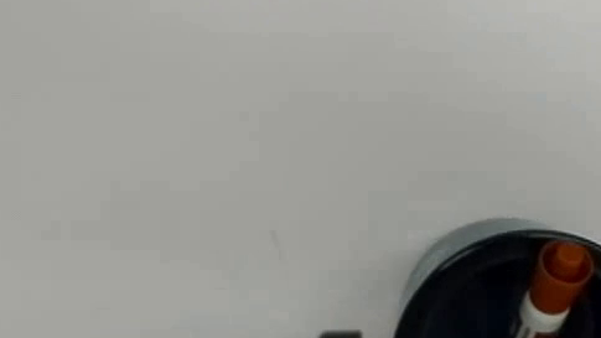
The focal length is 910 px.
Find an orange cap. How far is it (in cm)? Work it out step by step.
Pixel: (561, 274)
Edges: (551, 313), (572, 242)
Apparent span = sqrt((572 - 551)^2 + (313 - 242)^2) = 74 px
Actual span: about 2.5 cm
Distance = focal length * actual span / apparent span = 910 * 2.5 / 74 = 30.7 cm
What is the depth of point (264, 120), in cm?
39.6
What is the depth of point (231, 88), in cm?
39.4
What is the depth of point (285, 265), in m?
0.406
